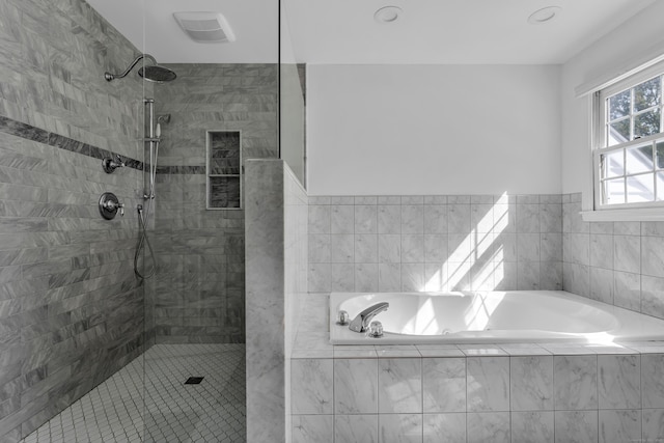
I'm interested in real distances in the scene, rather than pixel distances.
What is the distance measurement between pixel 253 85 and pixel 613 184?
2491 millimetres

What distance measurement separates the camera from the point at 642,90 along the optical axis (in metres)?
2.31

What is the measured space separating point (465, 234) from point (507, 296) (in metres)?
0.55

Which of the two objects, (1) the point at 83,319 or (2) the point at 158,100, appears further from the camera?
(1) the point at 83,319

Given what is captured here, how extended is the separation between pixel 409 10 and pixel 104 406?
2.78 m

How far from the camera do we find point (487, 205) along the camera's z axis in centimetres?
295

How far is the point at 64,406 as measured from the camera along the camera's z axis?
192 centimetres

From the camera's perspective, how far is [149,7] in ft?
4.80

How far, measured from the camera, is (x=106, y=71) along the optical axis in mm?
1993

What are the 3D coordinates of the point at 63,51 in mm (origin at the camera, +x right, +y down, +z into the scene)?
(-1427, -905, 1954)

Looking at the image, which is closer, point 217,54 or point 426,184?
point 217,54

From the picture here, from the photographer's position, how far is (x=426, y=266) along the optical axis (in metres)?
2.93

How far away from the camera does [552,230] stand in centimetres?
297

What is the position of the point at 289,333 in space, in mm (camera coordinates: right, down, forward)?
(-189, 503, 1649)

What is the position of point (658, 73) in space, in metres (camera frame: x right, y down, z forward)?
(1.92, -0.87, 2.16)

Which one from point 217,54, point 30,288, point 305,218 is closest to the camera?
point 217,54

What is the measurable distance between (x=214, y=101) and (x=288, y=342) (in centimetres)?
107

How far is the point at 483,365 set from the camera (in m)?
1.60

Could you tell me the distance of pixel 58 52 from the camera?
6.34ft

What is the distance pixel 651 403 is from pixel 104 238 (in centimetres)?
280

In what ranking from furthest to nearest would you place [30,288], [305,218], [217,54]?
[305,218] → [30,288] → [217,54]

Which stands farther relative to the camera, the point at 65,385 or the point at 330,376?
the point at 65,385

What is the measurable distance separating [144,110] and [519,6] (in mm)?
2166
